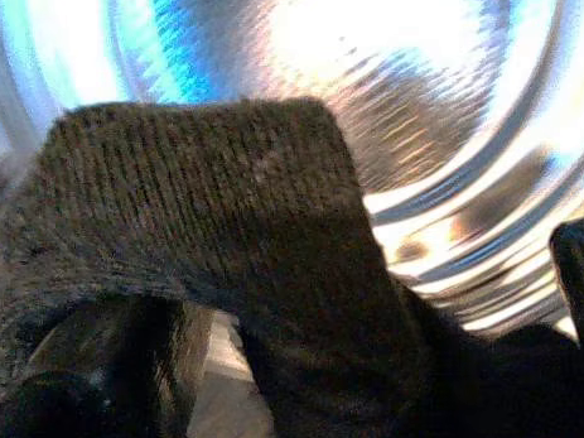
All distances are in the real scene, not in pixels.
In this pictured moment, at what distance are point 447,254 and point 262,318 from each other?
1.278 ft

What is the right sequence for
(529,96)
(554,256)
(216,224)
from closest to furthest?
(216,224) → (554,256) → (529,96)

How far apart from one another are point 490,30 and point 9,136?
1.252 ft

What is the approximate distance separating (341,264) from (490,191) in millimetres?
386

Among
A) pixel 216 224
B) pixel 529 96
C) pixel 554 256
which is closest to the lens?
pixel 216 224

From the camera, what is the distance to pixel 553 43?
0.369m

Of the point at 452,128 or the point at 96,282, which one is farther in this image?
the point at 452,128

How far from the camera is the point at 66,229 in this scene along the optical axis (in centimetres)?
6.3

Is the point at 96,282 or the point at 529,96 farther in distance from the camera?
the point at 529,96

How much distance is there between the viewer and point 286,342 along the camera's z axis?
2.55 inches

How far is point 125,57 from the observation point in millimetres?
440

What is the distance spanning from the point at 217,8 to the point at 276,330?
401 millimetres

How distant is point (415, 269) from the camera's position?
1.427 feet

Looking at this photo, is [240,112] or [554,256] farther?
[554,256]

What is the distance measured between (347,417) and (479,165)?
14.84 inches

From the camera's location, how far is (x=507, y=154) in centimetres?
40.3

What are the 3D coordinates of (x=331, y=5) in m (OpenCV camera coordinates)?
(0.030, -0.162, 0.394)

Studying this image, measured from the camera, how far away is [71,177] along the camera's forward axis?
0.063 metres

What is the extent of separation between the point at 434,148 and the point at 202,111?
0.380 meters

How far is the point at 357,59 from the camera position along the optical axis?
1.339 ft

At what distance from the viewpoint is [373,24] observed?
394 millimetres

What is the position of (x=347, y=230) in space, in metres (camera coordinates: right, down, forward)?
(0.007, 0.001, 0.063)

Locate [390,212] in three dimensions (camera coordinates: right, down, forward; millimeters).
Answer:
(85, -5, 439)
